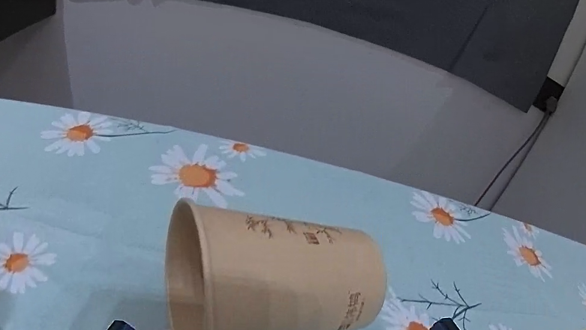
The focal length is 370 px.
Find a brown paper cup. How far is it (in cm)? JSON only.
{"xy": [275, 287], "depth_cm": 12.9}
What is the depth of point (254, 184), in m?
0.260
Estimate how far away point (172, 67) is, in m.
0.759
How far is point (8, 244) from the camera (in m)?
0.167
